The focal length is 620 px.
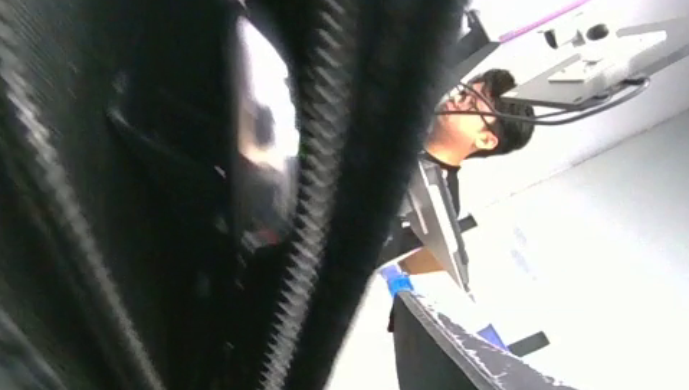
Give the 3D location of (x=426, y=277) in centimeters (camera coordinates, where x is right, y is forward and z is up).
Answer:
(40.9, 322.3, -42.0)

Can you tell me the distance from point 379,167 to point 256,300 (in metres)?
0.022

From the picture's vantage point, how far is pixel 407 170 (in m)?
0.062

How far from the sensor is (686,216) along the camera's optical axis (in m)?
3.138

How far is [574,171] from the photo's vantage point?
11.284 feet

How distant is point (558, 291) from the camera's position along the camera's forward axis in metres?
3.095

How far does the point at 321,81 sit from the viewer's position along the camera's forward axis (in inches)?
2.38

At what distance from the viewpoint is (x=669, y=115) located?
3474 millimetres

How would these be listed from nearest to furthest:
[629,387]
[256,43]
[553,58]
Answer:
1. [256,43]
2. [553,58]
3. [629,387]

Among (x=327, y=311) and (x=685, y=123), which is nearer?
(x=327, y=311)

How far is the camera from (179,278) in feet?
0.239

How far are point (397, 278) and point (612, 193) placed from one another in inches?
46.76

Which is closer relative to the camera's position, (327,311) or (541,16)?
(327,311)

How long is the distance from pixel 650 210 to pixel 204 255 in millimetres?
3485

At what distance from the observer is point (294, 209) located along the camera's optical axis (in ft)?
0.212

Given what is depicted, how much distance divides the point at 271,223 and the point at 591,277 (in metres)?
3.274

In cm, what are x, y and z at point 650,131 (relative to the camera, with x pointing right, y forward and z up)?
(162.0, 345.9, 33.7)

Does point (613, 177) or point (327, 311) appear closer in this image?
point (327, 311)

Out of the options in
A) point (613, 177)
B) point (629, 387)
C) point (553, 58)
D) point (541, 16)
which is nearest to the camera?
point (541, 16)

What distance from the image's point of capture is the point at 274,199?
6.4cm

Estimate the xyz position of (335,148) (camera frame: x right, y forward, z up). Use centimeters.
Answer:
(-0.1, 6.2, 0.5)
